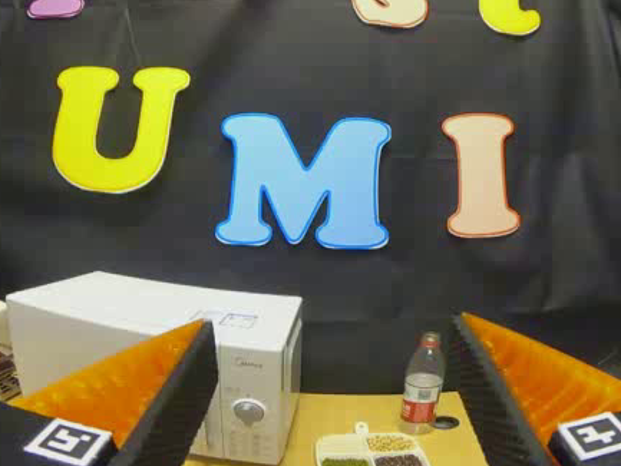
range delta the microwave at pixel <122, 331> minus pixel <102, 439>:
19.2in.
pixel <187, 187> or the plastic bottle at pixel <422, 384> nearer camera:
The plastic bottle at pixel <422, 384>.
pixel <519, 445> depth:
3.5in.
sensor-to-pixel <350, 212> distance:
36.7in.
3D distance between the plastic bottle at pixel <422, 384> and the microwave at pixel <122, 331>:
18.1in.
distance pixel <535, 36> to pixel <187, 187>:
35.6in.
